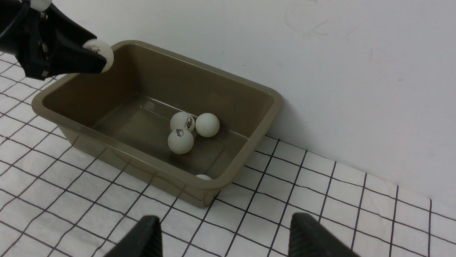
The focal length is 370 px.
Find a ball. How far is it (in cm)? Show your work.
Location: (180, 140)
Edges: (167, 141), (193, 141)
Size in the image = 193 - 167 = 26 px
True size ≈ 3.9 cm
Distance from the camera = focal length · true size / size in the image = 370 · 3.9 / 26 = 55.5 cm
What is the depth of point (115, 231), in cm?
46.4
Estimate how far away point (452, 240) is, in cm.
49.9
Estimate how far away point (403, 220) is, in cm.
51.6
